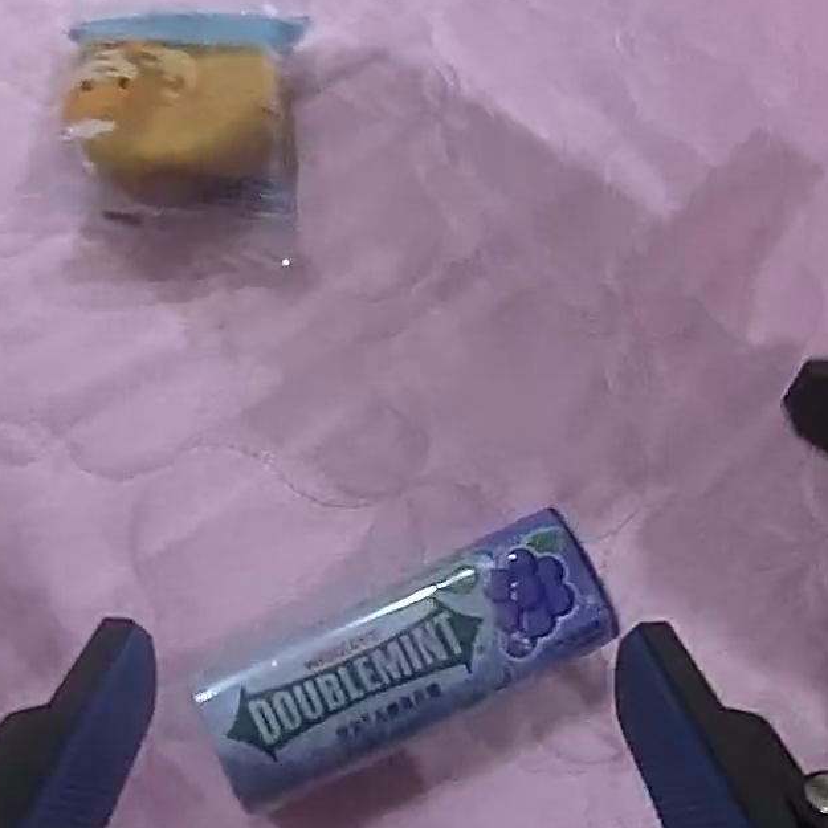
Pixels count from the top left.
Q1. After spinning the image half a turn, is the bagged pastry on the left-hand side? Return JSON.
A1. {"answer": "no"}

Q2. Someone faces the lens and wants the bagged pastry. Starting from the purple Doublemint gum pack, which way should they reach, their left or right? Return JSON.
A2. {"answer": "right"}

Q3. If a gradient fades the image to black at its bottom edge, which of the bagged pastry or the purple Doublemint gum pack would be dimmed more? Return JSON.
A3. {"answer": "the purple Doublemint gum pack"}

